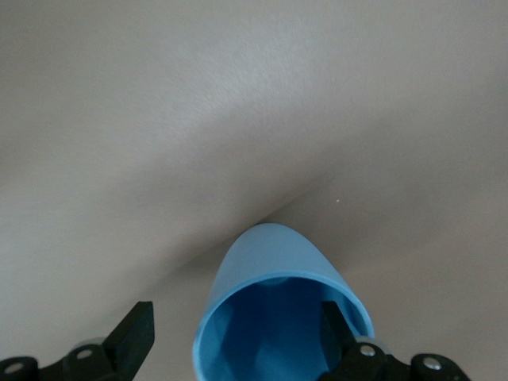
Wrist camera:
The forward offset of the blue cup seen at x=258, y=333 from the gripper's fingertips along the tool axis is 0.054 m.
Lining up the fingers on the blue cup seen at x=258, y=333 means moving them 0.012 m right and 0.044 m down.
